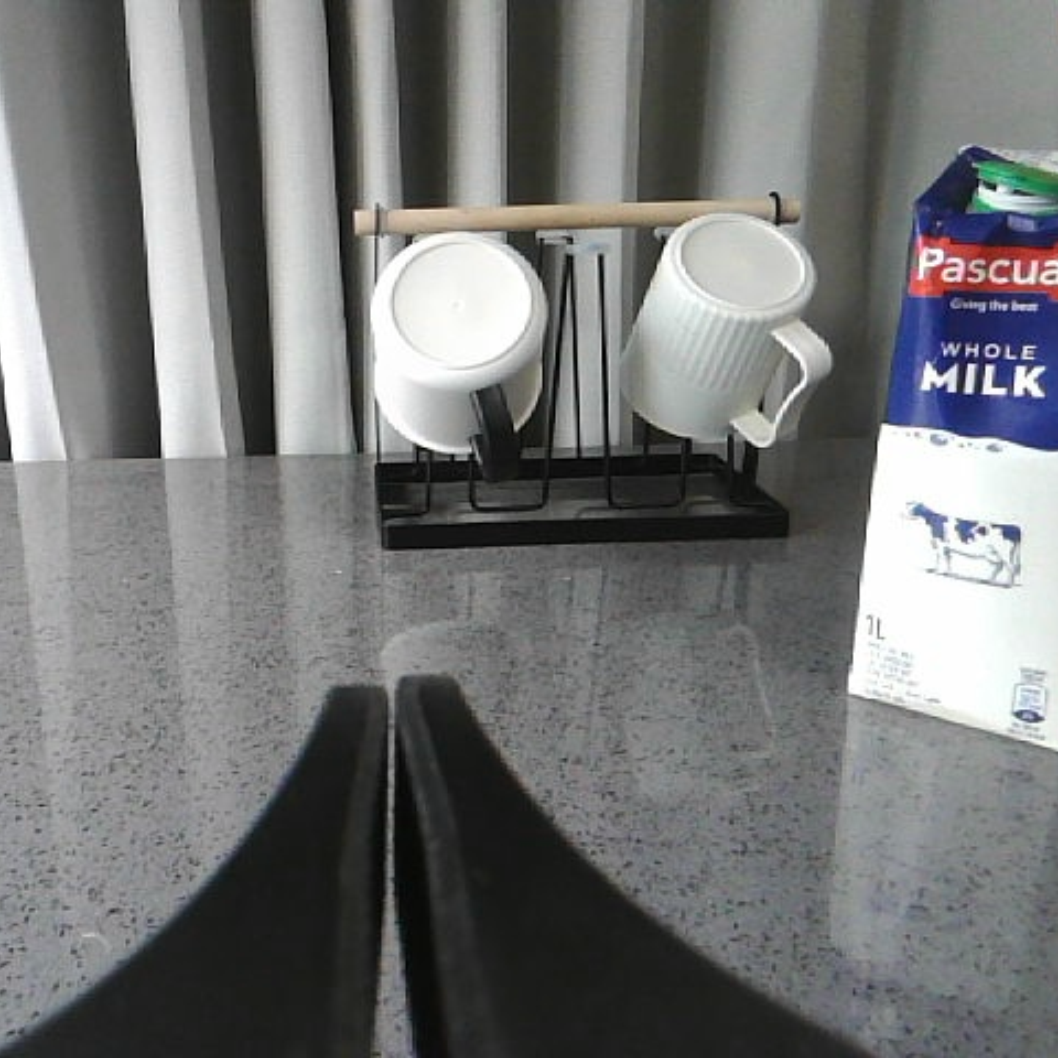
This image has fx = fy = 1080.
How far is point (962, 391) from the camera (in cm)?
37.8
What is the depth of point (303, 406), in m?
0.782
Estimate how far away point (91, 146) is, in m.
0.758
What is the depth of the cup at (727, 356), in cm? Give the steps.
Actual size: about 11.9 cm
Endpoints: (696, 440), (776, 227)
Apparent size = sqrt((776 - 696)^2 + (440 - 227)^2) = 228 px
Distance = focal length * actual size / apparent size = 1080 * 11.9 / 228 = 56.4 cm
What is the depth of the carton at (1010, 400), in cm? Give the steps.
Actual size: about 20.5 cm
Endpoints: (972, 724), (1040, 155)
Apparent size = sqrt((1040 - 972)^2 + (724 - 155)^2) = 573 px
Distance = focal length * actual size / apparent size = 1080 * 20.5 / 573 = 38.6 cm
